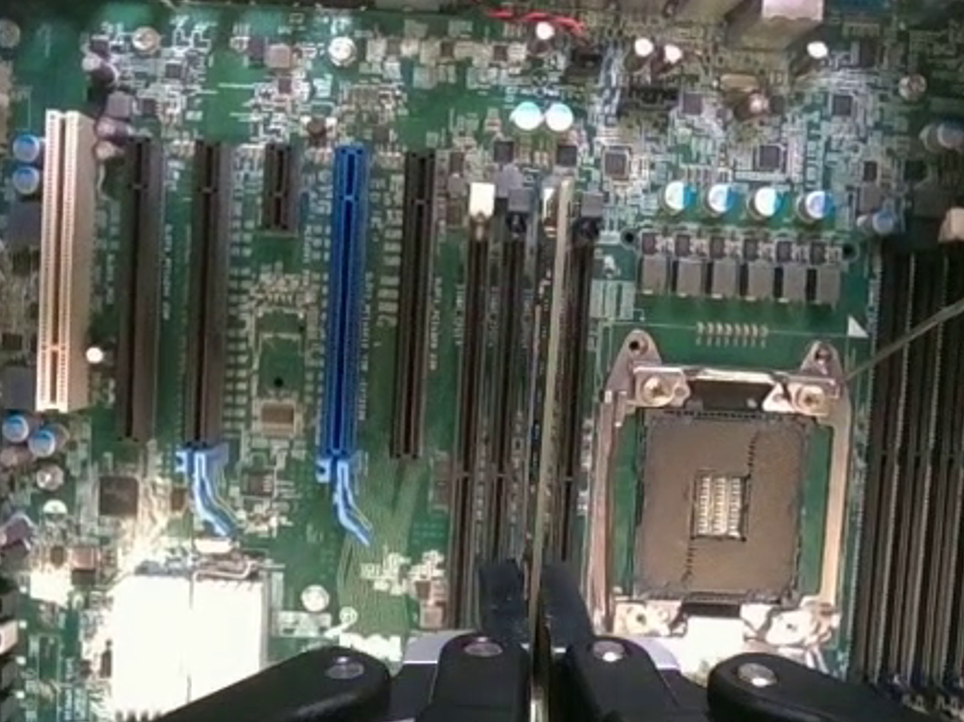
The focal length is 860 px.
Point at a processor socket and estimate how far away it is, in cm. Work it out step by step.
Pixel: (717, 494)
Opposite edges: (715, 604), (728, 415)
Size in the image = √((728 - 715)² + (604 - 415)²) = 189 px
Physical size ≈ 5.8 cm
Depth = focal length × physical size / size in the image = 860 × 5.8 / 189 = 26.4 cm
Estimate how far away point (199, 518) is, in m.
0.258
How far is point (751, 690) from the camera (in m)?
0.100
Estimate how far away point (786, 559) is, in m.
0.259
